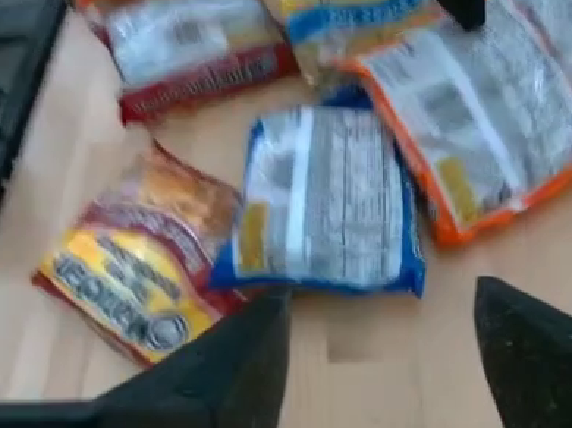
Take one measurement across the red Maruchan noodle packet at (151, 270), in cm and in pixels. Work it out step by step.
Physical size ≈ 10.8 cm
Edges: (101, 333), (223, 183)
Size in pixels = √((223 − 101)² + (333 − 183)²) = 193 px
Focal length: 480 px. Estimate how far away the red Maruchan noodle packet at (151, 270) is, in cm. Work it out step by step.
Depth = focal length × physical size ÷ size in pixels = 480 × 10.8 ÷ 193 = 26.9 cm
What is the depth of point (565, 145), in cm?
26.1
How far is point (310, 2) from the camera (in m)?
0.344
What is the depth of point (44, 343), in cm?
28.3
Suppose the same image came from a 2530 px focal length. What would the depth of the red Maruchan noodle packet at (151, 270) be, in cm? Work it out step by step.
Depth = focal length × physical size ÷ size in pixels = 2530 × 10.8 ÷ 193 = 141.6 cm
